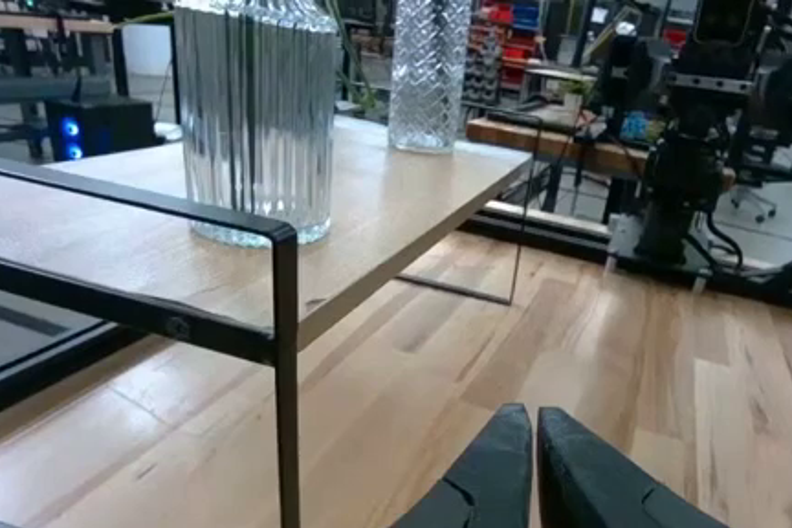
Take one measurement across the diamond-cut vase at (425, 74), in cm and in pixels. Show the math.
Real size ≈ 5.3 cm
Endpoints: (394, 72), (463, 77)
Size in the image = √((463 − 394)² + (77 − 72)²) = 69 px
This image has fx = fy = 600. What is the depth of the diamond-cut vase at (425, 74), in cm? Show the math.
Depth = focal length × real size / size in the image = 600 × 5.3 / 69 = 46.1 cm
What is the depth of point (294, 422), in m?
0.196
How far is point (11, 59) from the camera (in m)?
2.993
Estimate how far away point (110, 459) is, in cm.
33.5
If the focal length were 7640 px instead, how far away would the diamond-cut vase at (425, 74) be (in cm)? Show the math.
Depth = focal length × real size / size in the image = 7640 × 5.3 / 69 = 586.8 cm
